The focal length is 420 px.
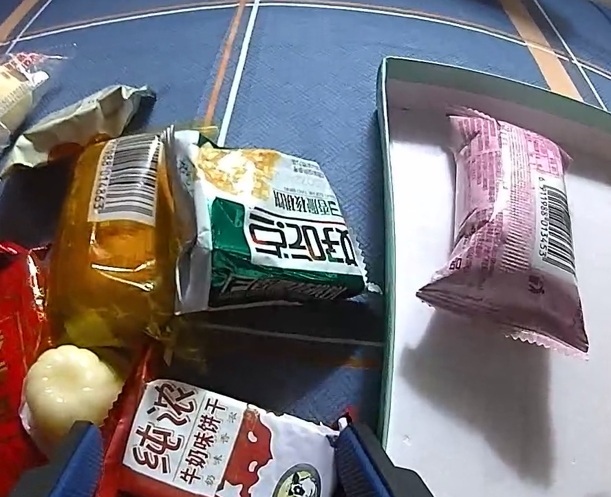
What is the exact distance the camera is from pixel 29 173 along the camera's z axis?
0.627 feet

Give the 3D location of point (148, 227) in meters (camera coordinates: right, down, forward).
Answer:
(-0.051, -0.008, 0.133)

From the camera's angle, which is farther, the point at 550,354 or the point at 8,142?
the point at 8,142

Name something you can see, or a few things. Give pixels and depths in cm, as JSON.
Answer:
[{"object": "green-and-white packet", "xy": [271, 230], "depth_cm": 13.0}, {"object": "white box lid", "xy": [519, 416], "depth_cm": 13.9}, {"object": "pink packet", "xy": [512, 237], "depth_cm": 13.0}, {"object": "white flower-shaped sweet", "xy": [71, 388], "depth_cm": 10.4}, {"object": "red-and-white milk biscuit packet", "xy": [226, 467], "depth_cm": 10.7}, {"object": "orange packet", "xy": [116, 250], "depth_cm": 12.8}]

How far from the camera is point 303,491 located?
105mm

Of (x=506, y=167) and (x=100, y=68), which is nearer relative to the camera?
(x=506, y=167)

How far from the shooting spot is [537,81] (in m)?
0.234

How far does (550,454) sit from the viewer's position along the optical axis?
0.132m

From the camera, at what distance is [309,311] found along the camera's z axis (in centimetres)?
15.7

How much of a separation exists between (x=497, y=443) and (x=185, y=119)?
20.2 centimetres

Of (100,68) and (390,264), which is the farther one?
(100,68)

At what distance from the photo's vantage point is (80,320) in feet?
0.400

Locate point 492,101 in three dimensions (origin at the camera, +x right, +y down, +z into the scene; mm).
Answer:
(98, -76, 193)

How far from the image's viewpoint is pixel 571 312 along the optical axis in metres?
0.125

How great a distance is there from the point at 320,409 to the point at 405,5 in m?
0.274

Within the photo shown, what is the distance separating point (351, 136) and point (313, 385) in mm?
117

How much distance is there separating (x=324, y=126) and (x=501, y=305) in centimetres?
11.8

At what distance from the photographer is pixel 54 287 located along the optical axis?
4.92 inches
